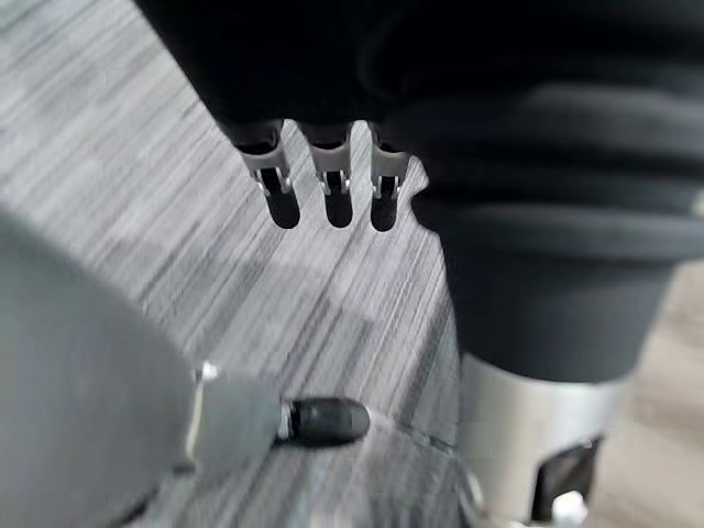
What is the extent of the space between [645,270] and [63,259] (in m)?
0.132

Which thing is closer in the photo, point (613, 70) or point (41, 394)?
point (613, 70)

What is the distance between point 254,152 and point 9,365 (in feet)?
0.308

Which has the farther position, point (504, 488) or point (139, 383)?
point (139, 383)

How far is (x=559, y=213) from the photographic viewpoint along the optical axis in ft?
0.162

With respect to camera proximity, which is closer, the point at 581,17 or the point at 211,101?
the point at 581,17

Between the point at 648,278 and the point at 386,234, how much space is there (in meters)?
0.492

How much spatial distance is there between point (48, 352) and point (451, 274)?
9.6cm

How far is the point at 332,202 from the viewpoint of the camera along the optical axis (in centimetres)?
17.6

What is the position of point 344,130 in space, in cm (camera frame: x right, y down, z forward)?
(-0.7, -5.2, 12.2)

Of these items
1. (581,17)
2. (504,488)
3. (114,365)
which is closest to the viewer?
(581,17)

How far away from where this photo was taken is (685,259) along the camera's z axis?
49 mm

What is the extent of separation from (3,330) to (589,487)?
124 mm

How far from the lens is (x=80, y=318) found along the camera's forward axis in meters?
0.091

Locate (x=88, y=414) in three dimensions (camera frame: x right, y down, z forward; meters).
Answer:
(-0.077, 0.039, 0.093)

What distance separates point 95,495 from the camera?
9.9 centimetres

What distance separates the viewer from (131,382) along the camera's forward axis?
112mm

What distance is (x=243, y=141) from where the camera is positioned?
11.2 cm

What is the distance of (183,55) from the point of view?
0.066 m

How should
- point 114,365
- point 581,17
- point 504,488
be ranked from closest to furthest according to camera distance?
point 581,17, point 504,488, point 114,365

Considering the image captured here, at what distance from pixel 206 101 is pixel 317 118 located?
27 mm

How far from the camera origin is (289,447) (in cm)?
42.7

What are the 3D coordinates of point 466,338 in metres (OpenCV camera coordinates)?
(0.020, 0.012, 0.064)
